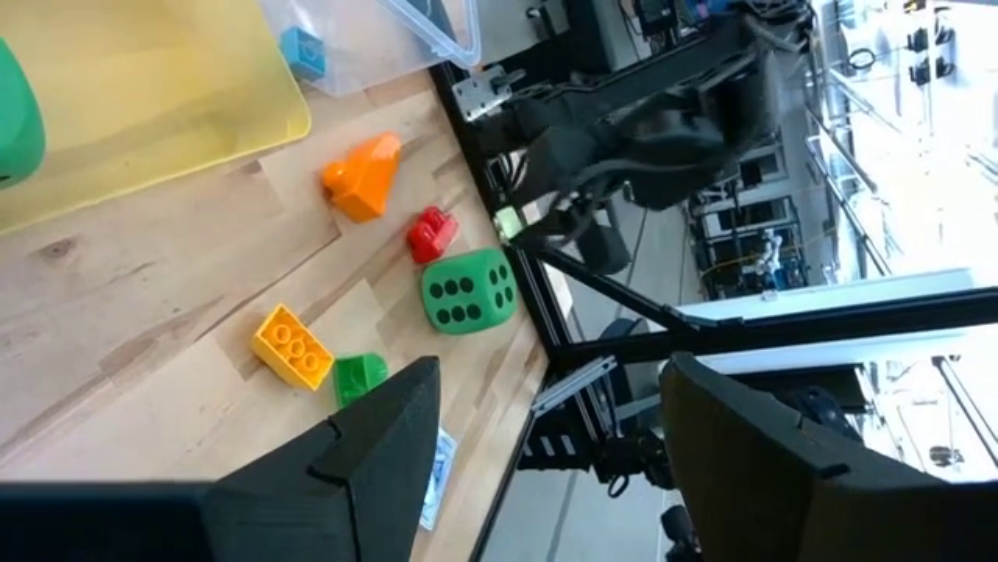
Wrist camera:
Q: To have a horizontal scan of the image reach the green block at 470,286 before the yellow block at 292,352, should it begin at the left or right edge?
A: right
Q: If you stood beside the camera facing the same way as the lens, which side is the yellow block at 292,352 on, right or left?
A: left
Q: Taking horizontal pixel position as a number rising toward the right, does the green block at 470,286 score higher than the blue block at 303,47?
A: yes
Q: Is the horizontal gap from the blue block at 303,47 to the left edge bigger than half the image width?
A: no
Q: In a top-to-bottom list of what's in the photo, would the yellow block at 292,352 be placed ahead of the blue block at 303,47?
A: no
